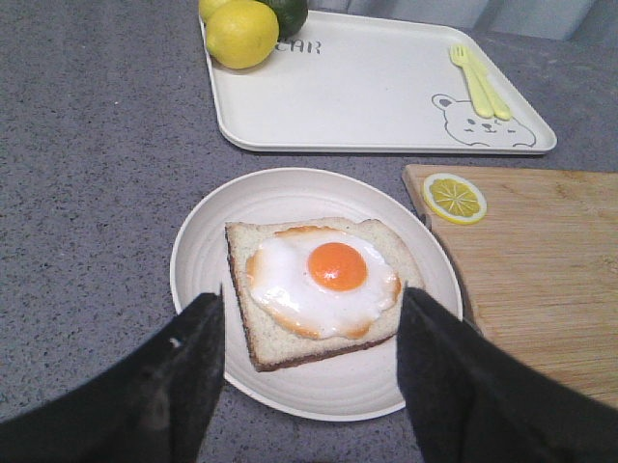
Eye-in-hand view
more remote of point (x=343, y=335) and point (x=571, y=148) = Point (x=571, y=148).
more remote of point (x=482, y=148) and point (x=49, y=167) = Point (x=482, y=148).
more remote of point (x=231, y=48) and point (x=486, y=248) = Point (x=231, y=48).
est. distance point (x=343, y=335) to point (x=486, y=248) = 163 millimeters.
point (x=400, y=105) observed depth = 537 millimeters.
